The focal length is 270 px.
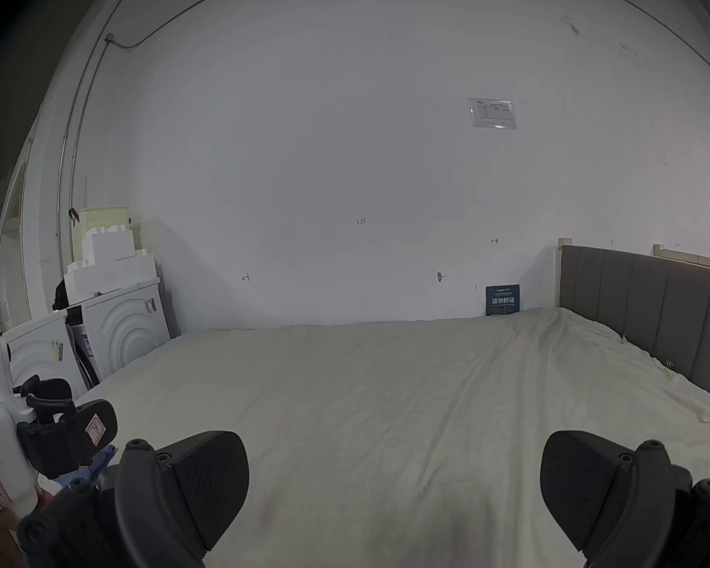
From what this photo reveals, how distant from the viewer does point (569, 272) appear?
89.2 cm

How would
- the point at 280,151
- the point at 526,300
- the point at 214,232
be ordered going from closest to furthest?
the point at 526,300 < the point at 280,151 < the point at 214,232

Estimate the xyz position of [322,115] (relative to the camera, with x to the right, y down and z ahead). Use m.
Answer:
(-0.181, -0.825, 1.149)

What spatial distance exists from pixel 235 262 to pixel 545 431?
57.57 inches

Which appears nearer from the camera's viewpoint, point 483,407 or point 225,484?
point 225,484

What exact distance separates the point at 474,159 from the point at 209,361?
1.408m

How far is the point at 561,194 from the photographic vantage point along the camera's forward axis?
0.992 meters

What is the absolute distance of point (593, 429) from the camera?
11.85 inches

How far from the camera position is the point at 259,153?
1.236 metres

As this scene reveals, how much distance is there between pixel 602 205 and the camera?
0.940m

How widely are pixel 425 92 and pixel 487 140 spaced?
377 mm

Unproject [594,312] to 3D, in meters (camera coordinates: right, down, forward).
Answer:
(0.860, 0.083, 0.689)

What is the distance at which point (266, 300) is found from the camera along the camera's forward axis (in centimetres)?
135.3

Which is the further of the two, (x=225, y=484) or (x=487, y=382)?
(x=487, y=382)

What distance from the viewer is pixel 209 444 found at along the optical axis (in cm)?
6.6

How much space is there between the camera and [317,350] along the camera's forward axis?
3.035 ft

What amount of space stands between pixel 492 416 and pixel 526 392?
116 millimetres

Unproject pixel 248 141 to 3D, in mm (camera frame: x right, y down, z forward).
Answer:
(-580, -758, 1235)

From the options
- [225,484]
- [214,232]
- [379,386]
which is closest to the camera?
[225,484]

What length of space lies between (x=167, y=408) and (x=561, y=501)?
860 millimetres

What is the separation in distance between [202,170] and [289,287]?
87.2cm

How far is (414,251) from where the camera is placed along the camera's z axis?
3.883ft

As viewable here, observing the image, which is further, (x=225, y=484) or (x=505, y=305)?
(x=505, y=305)
